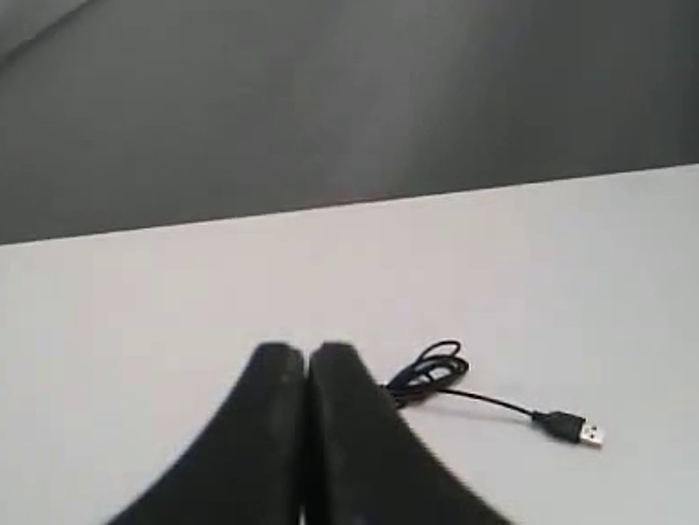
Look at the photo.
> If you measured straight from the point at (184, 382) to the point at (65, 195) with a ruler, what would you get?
Approximately 76.3 cm.
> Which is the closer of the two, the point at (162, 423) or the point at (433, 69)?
The point at (162, 423).
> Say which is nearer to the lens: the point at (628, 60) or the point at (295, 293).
The point at (295, 293).
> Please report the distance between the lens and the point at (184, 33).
Approximately 114.3 cm.
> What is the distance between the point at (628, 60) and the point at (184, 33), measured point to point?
Approximately 58.0 cm.
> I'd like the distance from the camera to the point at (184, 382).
Approximately 62.0 cm.
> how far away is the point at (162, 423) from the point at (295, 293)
Approximately 14.3 cm.
